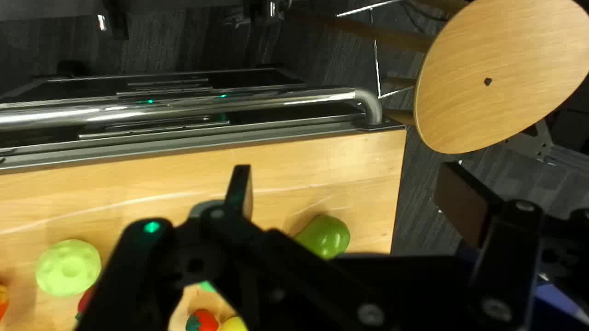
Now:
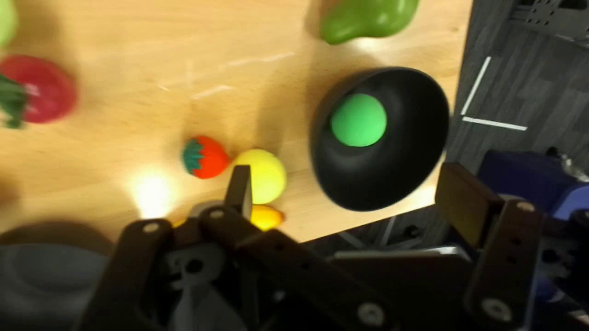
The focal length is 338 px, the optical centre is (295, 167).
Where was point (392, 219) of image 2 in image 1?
hidden
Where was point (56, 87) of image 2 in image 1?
hidden
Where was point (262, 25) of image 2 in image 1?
hidden
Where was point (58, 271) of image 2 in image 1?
out of view
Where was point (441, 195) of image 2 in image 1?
on the gripper
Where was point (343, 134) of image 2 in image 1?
hidden
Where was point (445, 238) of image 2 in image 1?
hidden
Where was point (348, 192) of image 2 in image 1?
out of view
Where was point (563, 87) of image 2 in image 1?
[530, 187]
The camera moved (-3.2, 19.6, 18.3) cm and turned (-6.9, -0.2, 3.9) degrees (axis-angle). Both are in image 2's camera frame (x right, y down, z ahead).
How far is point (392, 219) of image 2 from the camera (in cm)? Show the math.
In image 1: hidden, so can't triangulate
Estimated depth ≈ 177.5 cm
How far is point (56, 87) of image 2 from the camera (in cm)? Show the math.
In image 1: hidden, so can't triangulate
Estimated depth ≈ 25.6 cm
